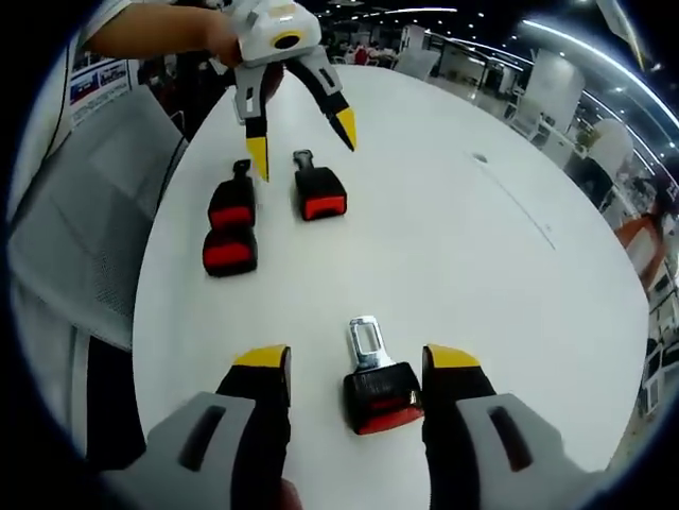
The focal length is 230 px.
How far is the spot at pixel (308, 257) from where the picture was taken (mm)?
Answer: 216
Tell me which of the spot at pixel (310, 222) and the spot at pixel (176, 381) sits nearer to the lens.
Answer: spot at pixel (176, 381)
How far is it from the spot at pixel (194, 277) over to the spot at pixel (308, 257) (mm)?
Answer: 119
